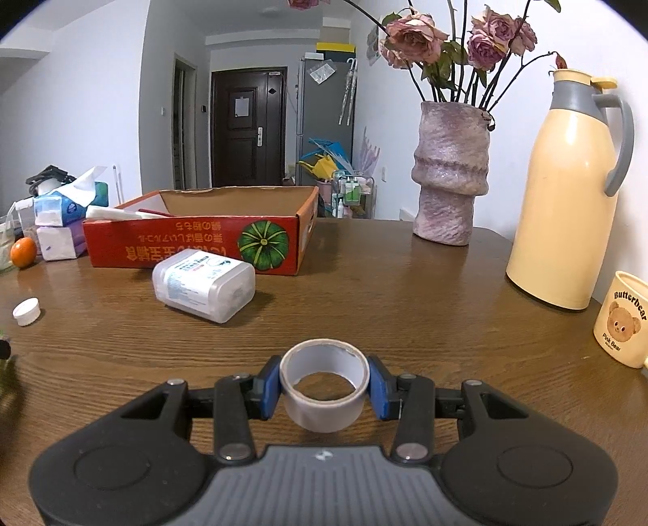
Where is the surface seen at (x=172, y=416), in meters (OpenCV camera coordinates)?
(-0.040, 0.032, 0.066)

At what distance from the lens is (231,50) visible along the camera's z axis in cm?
331.4

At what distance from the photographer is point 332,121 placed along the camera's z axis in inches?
103.80

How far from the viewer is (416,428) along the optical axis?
0.216 ft

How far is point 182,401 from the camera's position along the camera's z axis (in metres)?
0.08

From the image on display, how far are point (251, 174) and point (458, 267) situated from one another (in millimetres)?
4598

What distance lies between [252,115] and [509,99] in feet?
14.26

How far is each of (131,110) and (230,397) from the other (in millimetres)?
3007

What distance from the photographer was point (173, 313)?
26.7cm

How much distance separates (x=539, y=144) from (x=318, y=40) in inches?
183.90

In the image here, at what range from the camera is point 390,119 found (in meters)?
1.57

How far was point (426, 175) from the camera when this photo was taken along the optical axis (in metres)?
0.45

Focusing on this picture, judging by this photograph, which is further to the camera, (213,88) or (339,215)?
(213,88)

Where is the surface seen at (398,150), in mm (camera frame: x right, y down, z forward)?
(396, -770, 1474)

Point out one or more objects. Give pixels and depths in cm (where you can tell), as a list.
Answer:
- bear mug (622, 323)
- open red cardboard box (194, 242)
- white plastic container (203, 285): 23.9 cm
- cream thermos (567, 194): 25.3 cm

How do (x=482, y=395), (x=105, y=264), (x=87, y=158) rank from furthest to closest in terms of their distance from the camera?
(x=87, y=158) → (x=105, y=264) → (x=482, y=395)

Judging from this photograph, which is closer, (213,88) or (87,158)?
(87,158)

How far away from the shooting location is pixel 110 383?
0.18 metres
